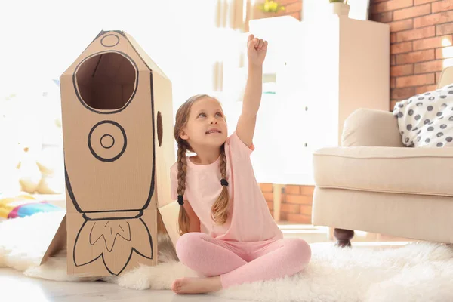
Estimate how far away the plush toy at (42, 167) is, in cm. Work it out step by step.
Edges: (41, 147), (41, 193)
Real size: about 27.2 cm
Size in pixels = 193 - 147 = 46 px
Focal length: about 530 px
Distance = focal length * real size / size in pixels = 530 * 27.2 / 46 = 313.4 cm
